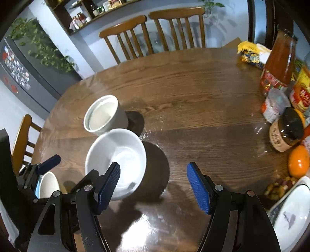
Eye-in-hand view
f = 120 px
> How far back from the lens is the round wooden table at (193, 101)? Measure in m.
About 0.237 meters.
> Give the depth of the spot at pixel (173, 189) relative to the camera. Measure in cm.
About 17.3 centimeters.
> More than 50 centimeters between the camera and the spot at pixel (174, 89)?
Nope.
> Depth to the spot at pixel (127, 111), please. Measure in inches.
About 11.0 inches.
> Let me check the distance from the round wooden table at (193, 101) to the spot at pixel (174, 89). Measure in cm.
About 5.7 centimeters.
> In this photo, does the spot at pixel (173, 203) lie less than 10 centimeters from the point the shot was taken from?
Nope.
